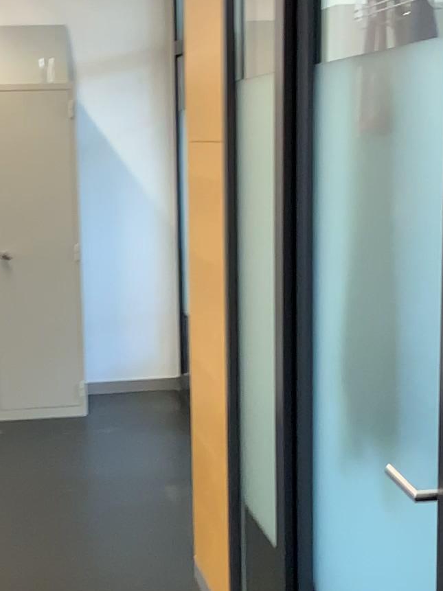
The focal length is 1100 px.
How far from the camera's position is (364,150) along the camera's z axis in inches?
88.1

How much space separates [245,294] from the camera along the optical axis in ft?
10.1

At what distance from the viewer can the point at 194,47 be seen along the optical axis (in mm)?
3344

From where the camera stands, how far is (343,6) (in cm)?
234

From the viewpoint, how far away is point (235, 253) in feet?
10.5

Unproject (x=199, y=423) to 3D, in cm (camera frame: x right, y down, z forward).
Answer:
(-7, 43, 364)

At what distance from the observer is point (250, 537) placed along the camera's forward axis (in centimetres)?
316

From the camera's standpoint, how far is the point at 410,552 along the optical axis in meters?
2.06

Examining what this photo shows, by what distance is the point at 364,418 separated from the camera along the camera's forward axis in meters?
2.26

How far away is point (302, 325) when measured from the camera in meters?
2.54
